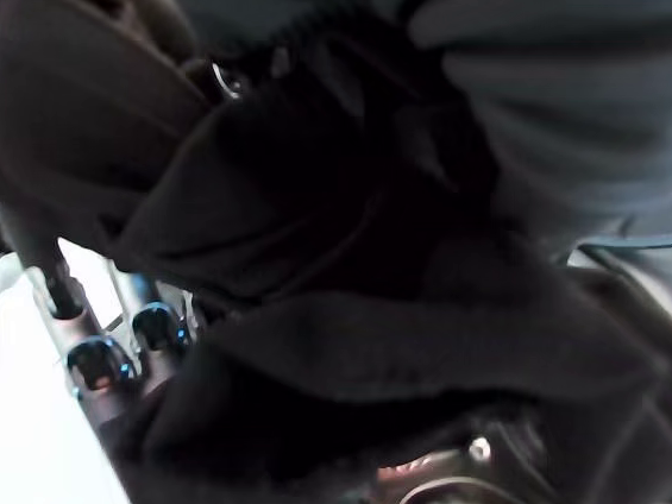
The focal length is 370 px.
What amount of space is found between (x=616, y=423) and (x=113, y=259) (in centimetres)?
11.5

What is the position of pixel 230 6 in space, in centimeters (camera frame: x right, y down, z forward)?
(-2.0, -4.5, 7.2)

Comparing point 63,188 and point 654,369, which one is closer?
point 654,369

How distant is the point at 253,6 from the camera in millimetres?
72

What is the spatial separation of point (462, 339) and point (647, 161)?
44 millimetres

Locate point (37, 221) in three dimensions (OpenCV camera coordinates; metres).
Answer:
(-0.079, -0.008, 0.102)

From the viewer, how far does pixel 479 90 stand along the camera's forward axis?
6.4 centimetres

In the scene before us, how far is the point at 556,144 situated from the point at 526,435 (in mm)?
73

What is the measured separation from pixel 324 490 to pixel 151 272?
0.202 ft

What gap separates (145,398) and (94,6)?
9.4 centimetres

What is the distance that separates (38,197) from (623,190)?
131 mm

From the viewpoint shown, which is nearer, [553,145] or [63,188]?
[553,145]

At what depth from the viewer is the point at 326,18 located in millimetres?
71

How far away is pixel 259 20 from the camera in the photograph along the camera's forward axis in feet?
0.243

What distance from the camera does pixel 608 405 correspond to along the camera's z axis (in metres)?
0.069

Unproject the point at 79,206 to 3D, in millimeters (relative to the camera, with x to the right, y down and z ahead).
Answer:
(-64, -11, 96)

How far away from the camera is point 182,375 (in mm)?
80

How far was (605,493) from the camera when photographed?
75 millimetres

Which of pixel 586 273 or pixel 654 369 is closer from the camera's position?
pixel 654 369

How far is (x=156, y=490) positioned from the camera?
80mm

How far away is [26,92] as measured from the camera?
90 mm
